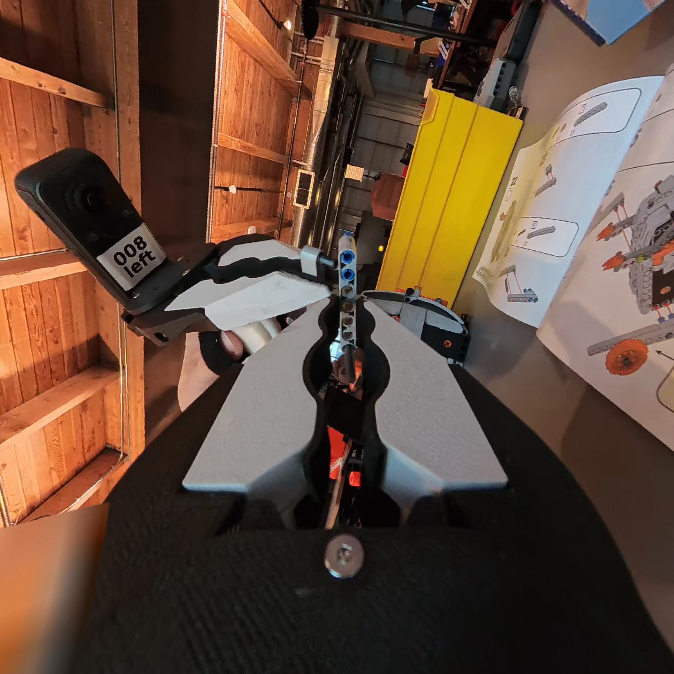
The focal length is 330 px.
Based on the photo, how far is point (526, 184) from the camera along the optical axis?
26.1 centimetres

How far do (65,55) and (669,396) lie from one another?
3766 mm

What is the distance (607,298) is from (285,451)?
138mm

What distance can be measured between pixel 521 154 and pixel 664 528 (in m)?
0.31

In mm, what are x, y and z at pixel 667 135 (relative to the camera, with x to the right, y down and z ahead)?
(125, -76, 116)

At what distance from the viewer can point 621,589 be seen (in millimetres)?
49

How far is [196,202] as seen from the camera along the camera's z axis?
2.83 meters

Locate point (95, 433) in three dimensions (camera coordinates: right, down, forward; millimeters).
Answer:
(-2720, 1085, 3887)

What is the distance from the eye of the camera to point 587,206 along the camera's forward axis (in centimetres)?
16.1

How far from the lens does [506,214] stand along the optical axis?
294 mm

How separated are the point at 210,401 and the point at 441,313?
0.27 meters

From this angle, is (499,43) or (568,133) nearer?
(568,133)

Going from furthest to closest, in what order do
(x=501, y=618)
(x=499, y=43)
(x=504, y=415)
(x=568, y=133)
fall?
(x=499, y=43) > (x=568, y=133) > (x=504, y=415) > (x=501, y=618)

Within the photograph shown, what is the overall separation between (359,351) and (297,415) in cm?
7.5

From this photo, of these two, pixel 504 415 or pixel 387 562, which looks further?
pixel 504 415

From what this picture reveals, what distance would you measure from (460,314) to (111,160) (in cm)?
345.9

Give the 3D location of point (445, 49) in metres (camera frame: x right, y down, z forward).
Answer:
(1.167, -3.066, 3.363)

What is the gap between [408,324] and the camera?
1.034 feet

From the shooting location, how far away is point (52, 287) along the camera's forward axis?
2.89 metres

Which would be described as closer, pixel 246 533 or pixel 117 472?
pixel 246 533

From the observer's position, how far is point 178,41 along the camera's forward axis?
2373 mm

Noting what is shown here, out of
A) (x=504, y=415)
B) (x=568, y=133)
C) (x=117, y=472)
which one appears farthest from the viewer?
(x=117, y=472)

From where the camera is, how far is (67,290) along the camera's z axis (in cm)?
303.2
